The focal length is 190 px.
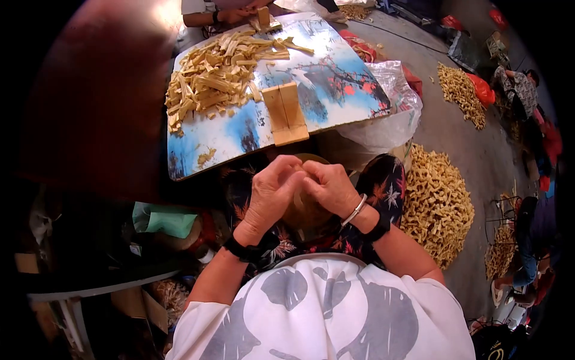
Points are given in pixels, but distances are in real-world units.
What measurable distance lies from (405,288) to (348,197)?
17.1 cm

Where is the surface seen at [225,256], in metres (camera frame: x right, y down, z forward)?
(-0.102, 0.100, 0.284)

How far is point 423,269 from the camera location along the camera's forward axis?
0.242 meters

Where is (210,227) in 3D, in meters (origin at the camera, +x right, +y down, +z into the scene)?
(-0.367, 0.148, 0.826)

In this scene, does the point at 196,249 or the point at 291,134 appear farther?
the point at 196,249

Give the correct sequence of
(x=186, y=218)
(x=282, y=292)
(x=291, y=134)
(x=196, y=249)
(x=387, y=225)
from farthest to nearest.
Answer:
1. (x=196, y=249)
2. (x=186, y=218)
3. (x=291, y=134)
4. (x=387, y=225)
5. (x=282, y=292)

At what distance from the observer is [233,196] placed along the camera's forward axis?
416 mm

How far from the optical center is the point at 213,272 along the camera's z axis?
278 millimetres

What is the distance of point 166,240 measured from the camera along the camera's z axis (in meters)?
0.740

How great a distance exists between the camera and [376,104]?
37.4 centimetres

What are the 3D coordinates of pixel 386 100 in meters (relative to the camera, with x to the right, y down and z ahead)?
(0.251, -0.243, 0.373)

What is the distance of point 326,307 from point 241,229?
178 mm

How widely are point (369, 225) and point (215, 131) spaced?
1.272 ft

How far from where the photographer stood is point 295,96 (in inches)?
14.05

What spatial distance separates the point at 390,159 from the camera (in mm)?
453

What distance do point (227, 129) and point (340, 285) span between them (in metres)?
0.395

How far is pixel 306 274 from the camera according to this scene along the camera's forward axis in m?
0.269

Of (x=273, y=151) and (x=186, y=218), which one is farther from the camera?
(x=273, y=151)

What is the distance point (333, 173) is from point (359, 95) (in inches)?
9.91

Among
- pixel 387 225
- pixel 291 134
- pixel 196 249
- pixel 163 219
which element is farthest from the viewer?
pixel 196 249

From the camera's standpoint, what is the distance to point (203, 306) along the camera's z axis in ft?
0.786

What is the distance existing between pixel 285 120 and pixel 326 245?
1.262 feet

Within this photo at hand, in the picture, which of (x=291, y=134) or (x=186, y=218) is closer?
(x=291, y=134)
